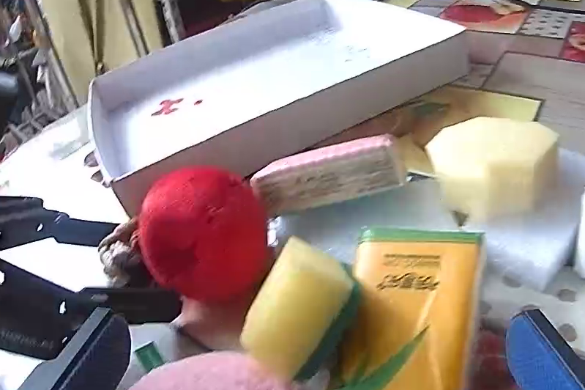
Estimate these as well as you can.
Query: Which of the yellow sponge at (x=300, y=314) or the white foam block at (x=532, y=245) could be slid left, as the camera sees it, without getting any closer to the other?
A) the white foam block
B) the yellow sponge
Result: B) the yellow sponge
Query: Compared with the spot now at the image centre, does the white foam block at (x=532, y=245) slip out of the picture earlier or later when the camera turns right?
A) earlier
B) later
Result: B) later
